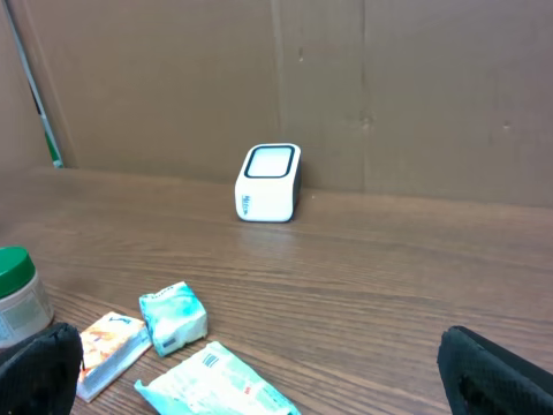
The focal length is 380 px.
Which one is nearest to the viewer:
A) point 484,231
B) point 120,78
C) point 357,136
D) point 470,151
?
point 484,231

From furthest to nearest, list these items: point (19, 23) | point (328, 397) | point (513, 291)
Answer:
point (19, 23), point (513, 291), point (328, 397)

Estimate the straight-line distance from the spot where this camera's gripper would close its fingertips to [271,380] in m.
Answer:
0.241

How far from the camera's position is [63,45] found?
32.88 inches

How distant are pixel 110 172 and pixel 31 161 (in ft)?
1.286

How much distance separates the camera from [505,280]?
0.401 m

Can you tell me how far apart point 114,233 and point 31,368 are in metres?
0.556

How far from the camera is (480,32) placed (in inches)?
19.03

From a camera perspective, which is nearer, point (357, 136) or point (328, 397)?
point (328, 397)

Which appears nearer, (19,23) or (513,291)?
(513,291)

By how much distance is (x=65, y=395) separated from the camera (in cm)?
8.6

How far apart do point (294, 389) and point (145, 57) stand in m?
0.686

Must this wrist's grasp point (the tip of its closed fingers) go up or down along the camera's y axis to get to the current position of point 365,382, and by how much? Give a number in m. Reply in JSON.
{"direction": "down", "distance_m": 0.106}

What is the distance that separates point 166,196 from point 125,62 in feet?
1.015

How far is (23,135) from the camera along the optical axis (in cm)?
105.8

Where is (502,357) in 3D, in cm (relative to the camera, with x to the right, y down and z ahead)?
(4.4, 2.9, 7.4)

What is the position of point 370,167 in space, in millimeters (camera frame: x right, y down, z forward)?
(155, -66, 624)

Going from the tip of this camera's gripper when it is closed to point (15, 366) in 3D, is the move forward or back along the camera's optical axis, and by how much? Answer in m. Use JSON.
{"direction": "back", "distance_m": 0.026}

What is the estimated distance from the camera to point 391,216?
558 mm

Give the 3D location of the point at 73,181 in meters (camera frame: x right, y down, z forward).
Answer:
(-0.480, -0.061, 0.861)

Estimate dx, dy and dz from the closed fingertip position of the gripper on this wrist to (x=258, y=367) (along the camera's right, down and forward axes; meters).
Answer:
(-0.012, 0.104, 0.228)

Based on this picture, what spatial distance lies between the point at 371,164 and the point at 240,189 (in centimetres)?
22.3

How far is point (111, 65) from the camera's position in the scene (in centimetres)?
79.4

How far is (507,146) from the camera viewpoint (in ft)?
1.718

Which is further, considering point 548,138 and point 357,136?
point 357,136

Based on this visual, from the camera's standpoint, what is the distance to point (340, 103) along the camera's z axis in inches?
23.67

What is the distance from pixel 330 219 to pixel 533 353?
30.0cm
